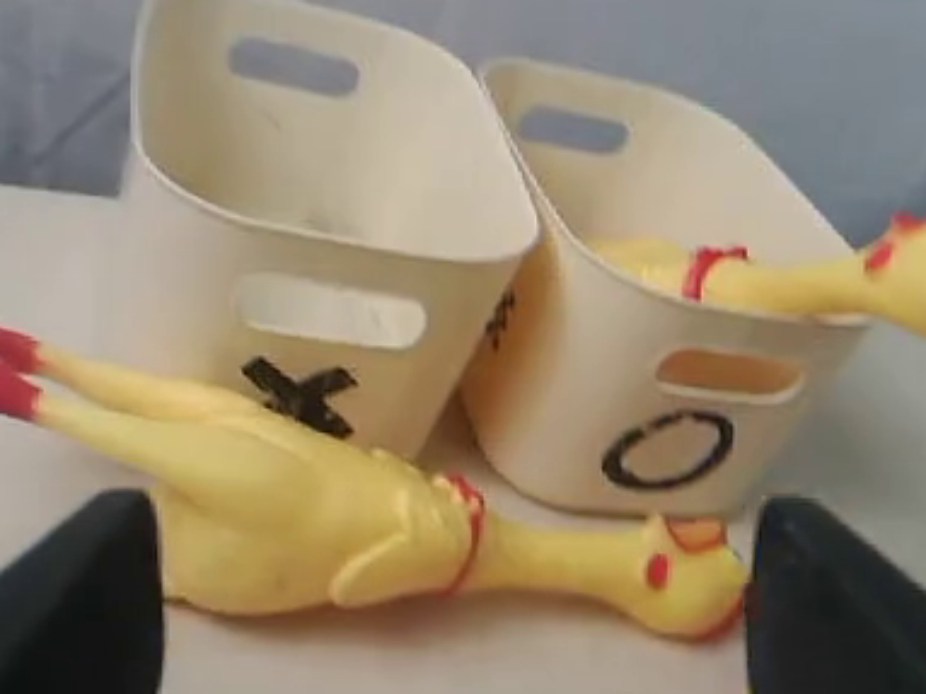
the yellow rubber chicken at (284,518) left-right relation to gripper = left
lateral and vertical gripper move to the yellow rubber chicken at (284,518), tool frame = left 6.3 cm, then down 17.3 cm
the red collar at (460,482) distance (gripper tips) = 39.1 cm
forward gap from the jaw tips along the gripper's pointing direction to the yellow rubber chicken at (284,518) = 27.7 cm
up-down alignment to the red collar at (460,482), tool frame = down 19.5 cm
